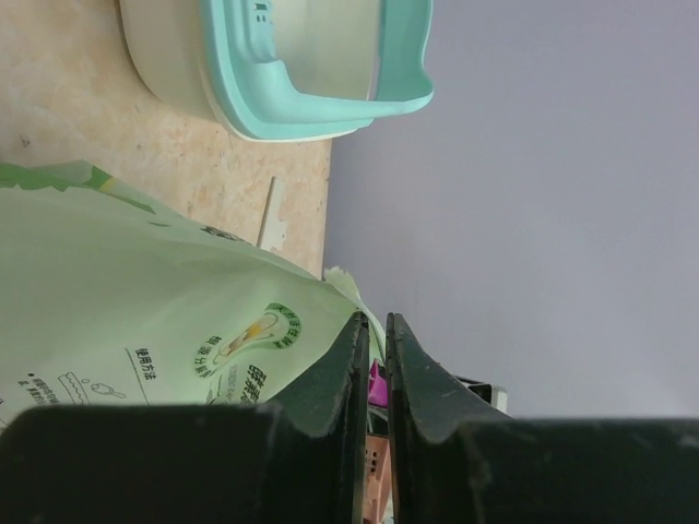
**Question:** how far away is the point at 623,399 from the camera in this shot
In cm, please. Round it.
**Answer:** 93 centimeters

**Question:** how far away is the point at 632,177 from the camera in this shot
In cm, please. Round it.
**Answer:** 81 centimeters

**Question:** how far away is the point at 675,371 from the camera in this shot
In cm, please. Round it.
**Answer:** 88 centimeters

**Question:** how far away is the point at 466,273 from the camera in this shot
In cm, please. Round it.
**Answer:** 95 centimeters

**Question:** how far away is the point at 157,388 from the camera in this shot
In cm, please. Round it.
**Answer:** 17 centimeters

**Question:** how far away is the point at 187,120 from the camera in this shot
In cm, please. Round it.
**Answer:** 46 centimeters

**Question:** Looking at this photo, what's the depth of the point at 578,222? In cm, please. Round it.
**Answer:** 86 centimeters

